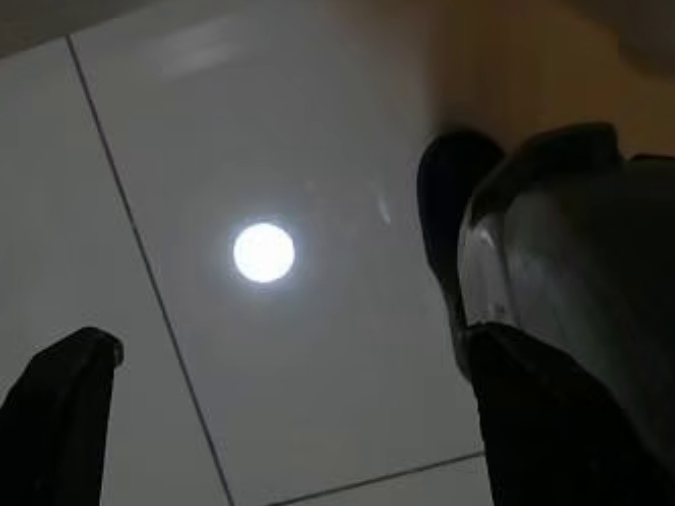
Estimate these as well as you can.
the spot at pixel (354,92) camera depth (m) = 0.618
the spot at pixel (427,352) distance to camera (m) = 0.662
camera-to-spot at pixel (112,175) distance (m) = 0.624
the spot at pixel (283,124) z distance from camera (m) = 0.622
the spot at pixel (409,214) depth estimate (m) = 0.641
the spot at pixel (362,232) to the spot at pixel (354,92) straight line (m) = 0.106
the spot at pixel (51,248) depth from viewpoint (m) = 0.631
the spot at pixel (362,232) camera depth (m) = 0.642
